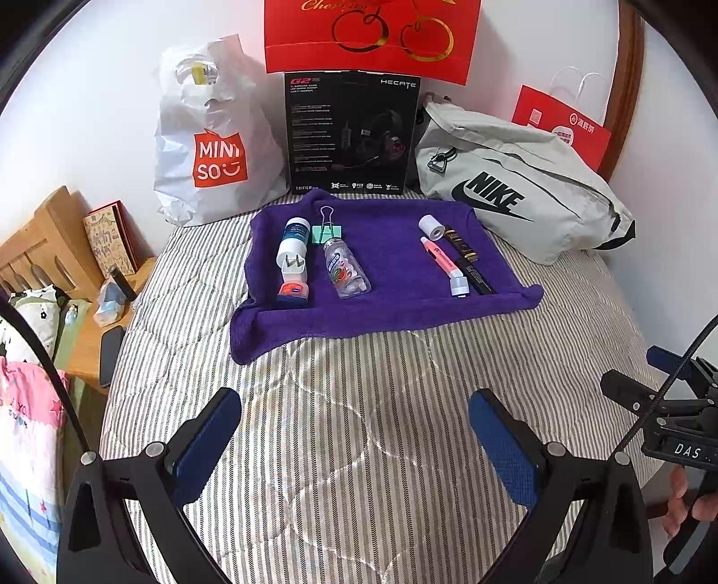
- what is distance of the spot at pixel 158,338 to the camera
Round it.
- 29 cm
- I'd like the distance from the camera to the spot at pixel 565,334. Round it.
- 31 cm
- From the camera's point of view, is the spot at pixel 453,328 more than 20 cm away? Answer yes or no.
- Yes
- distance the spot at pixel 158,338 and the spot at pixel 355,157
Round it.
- 42 cm
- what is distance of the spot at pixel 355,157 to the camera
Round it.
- 42 cm
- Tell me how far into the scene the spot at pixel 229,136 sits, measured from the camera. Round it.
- 29 cm
